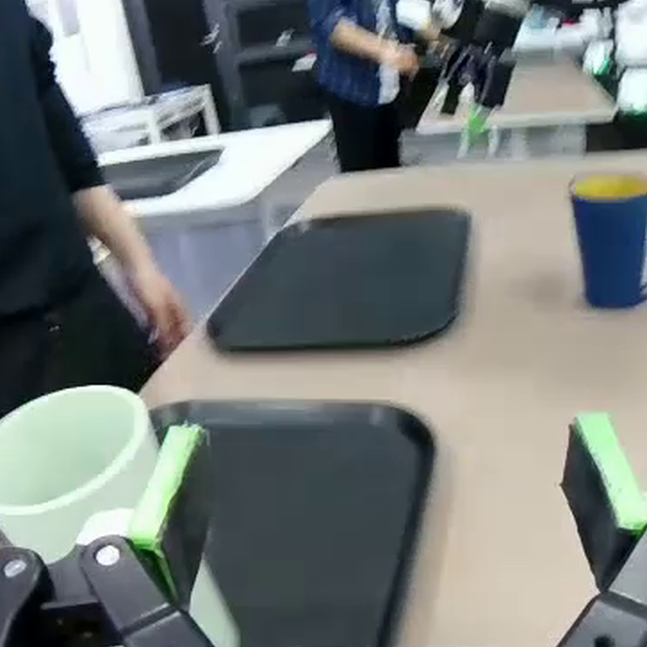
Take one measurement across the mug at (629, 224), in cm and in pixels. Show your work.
Real span ≈ 12.2 cm
Edge pixels: (629, 175), (629, 307)
Span in pixels = 307 - 175 = 132 px
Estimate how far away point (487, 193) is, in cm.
91.5
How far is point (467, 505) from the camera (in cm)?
39.0
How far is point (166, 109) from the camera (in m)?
3.692
